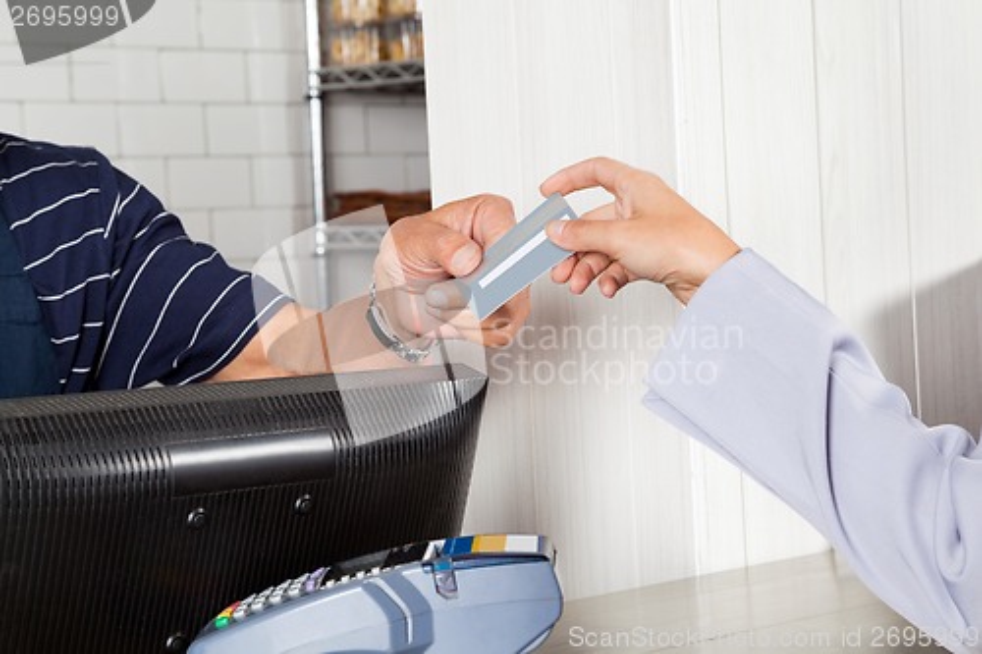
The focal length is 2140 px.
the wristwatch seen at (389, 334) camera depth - 5 ft
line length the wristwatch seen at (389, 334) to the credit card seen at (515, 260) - 1 ft
